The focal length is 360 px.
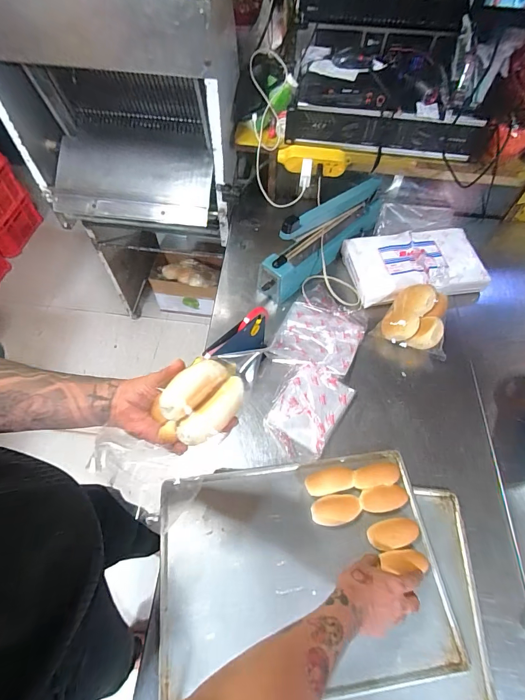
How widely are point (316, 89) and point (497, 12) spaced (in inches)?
12.89

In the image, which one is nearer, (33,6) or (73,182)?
(33,6)

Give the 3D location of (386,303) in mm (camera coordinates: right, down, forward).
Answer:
(298, -113, 858)

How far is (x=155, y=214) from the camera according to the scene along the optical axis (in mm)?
1014

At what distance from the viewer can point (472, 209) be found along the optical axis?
100.1 cm

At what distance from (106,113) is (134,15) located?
1.326ft

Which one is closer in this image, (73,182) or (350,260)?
(350,260)

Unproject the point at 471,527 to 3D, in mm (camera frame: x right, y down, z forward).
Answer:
(361, 307, 616)

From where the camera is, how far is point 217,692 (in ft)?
1.025

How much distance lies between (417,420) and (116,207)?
953mm

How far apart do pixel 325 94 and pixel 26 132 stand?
0.866 m

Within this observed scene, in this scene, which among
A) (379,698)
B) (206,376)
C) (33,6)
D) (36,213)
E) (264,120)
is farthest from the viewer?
(36,213)

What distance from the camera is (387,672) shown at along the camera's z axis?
51.0cm

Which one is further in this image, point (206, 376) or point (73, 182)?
point (73, 182)

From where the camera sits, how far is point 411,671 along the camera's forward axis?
0.513 metres

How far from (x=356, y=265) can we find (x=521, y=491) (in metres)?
0.577

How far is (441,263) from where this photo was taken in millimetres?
847

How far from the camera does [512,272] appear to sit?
95.9 cm

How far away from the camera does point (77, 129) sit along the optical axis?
1.031 m

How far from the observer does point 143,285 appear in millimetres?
1686

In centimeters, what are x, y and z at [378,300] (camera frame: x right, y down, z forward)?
(27.4, -11.6, 83.9)

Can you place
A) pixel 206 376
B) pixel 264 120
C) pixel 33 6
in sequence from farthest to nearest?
1. pixel 264 120
2. pixel 33 6
3. pixel 206 376

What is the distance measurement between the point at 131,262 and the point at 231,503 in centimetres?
134.6
